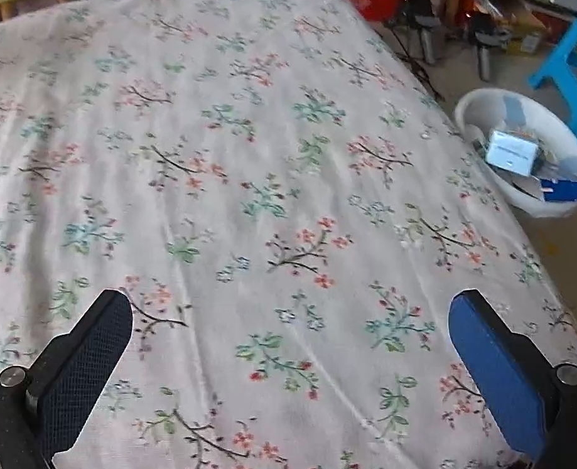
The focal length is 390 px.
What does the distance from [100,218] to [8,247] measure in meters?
0.08

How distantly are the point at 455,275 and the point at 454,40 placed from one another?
996 mm

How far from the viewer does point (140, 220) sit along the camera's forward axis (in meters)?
0.26

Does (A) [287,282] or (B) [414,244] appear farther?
(B) [414,244]

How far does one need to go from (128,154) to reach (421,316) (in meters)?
0.25

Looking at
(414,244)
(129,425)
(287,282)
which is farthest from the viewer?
(414,244)

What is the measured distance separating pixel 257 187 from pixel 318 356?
129 mm

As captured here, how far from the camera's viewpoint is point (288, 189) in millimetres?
283

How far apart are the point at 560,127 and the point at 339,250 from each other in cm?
37.1

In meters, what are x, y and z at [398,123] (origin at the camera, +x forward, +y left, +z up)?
(0.332, -0.101, 0.100)

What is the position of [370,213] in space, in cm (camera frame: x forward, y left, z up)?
(28.1, -6.0, 1.5)

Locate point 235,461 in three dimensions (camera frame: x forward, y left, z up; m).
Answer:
(0.187, 0.029, -0.127)

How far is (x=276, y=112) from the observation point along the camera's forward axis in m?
0.32

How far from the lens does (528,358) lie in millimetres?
75

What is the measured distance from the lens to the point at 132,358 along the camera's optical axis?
0.687 feet

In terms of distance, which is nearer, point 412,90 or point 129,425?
point 129,425

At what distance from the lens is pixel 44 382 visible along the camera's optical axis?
0.216ft

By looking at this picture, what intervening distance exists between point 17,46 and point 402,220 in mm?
465

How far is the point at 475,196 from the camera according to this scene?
0.982 feet

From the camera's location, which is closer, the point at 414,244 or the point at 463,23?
the point at 414,244

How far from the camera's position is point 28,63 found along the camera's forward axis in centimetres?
32.2

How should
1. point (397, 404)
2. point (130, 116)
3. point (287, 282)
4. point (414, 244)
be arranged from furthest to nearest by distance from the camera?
point (130, 116)
point (414, 244)
point (287, 282)
point (397, 404)

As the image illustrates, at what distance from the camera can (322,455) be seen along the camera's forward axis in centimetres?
19.3
